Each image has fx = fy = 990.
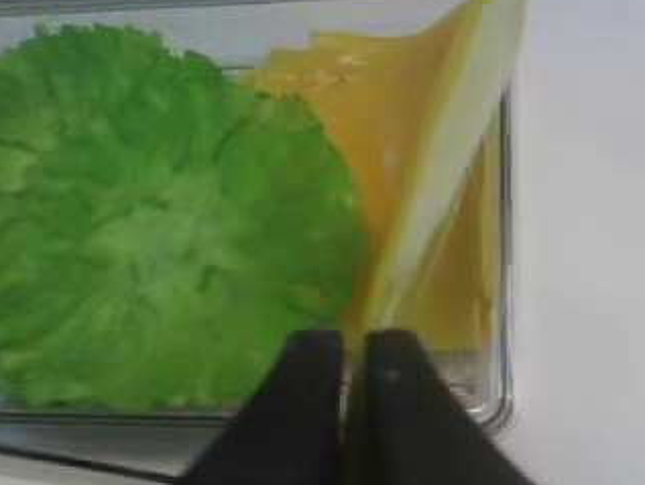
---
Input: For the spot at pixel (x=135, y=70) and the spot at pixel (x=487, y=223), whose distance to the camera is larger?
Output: The spot at pixel (x=135, y=70).
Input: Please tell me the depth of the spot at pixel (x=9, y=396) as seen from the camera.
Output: 29.2 cm.
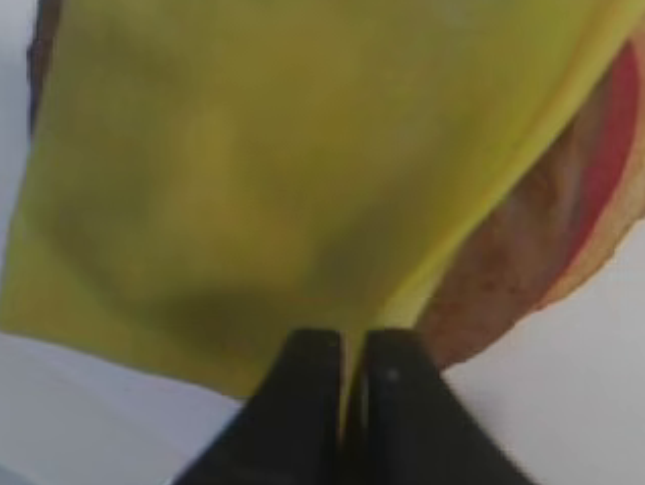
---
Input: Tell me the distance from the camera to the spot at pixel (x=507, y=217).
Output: 14.6 cm.
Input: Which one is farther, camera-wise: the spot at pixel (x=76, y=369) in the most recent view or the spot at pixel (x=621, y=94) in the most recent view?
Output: The spot at pixel (x=76, y=369) in the most recent view.
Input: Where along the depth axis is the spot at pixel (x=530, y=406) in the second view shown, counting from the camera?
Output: 18.9 cm.
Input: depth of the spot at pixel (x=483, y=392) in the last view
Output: 19.0 cm.
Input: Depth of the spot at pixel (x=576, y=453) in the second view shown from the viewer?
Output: 18.9 cm.
